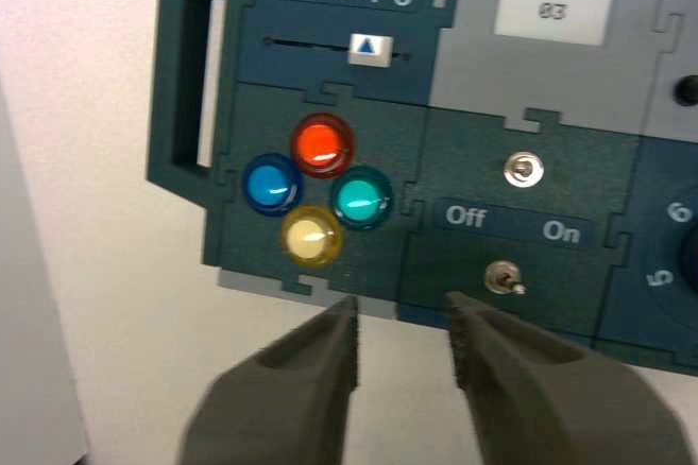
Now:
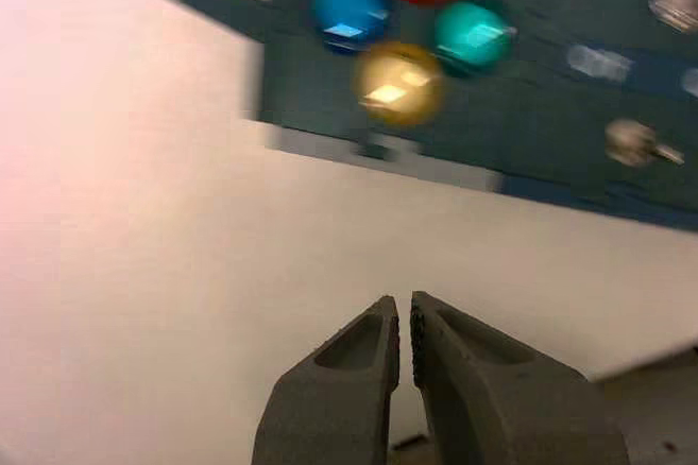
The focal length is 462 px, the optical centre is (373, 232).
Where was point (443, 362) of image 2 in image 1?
on the gripper
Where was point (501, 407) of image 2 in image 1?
on the gripper
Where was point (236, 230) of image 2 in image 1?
hidden
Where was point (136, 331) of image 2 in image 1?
hidden
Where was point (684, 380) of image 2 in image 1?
out of view
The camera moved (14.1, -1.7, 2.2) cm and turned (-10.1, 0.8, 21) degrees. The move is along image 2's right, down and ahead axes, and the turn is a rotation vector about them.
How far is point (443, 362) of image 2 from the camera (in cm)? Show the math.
Same point in image 1: it moves with the camera, so can't triangulate
Depth by eye ≈ 10.1 cm
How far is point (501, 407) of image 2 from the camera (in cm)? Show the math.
Same point in image 1: it moves with the camera, so can't triangulate
Depth by eye ≈ 7.3 cm
